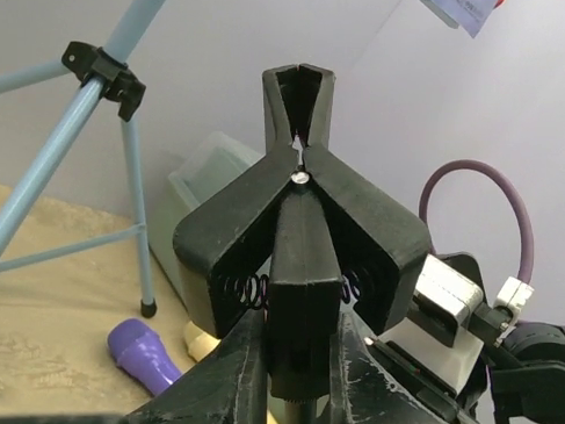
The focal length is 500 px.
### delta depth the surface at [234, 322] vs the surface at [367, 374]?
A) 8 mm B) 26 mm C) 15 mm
B

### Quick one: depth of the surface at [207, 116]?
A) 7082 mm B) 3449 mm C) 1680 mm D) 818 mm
D

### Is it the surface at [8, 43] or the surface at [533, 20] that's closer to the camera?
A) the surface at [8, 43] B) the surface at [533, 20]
A

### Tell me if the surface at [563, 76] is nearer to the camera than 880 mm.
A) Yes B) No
A

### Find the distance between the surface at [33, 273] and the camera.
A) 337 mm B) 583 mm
B

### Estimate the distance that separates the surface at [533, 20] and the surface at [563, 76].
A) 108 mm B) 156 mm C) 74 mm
A

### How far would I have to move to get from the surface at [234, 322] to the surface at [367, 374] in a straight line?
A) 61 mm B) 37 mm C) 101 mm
B

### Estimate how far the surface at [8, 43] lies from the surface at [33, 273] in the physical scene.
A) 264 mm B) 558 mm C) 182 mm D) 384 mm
A

